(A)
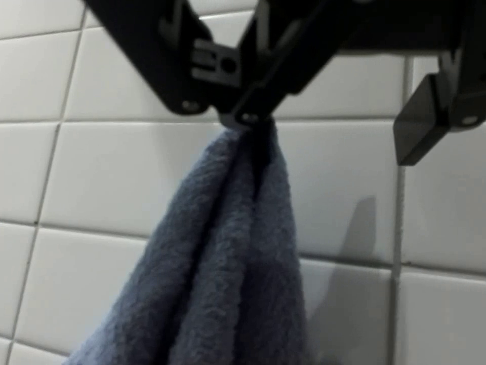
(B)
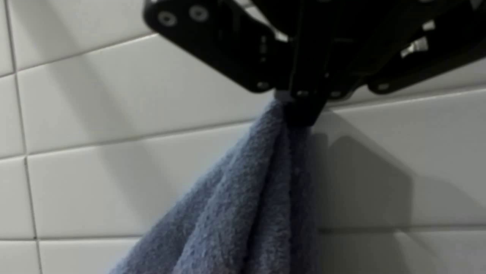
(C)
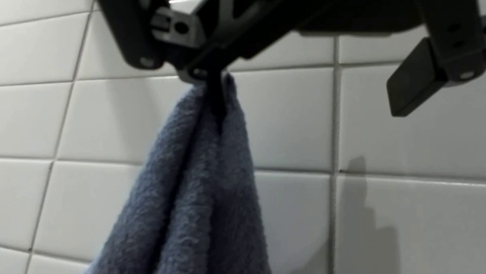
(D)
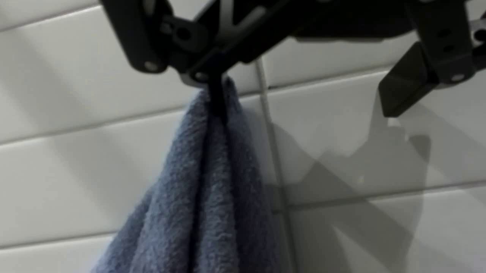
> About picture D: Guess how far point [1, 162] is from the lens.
17.9 cm
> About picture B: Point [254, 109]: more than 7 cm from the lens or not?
Yes
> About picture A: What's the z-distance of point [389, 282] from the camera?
18.1 cm
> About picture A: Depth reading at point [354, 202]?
19.2 cm
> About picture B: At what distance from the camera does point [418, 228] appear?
13.4 cm
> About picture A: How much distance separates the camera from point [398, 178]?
18.5 cm
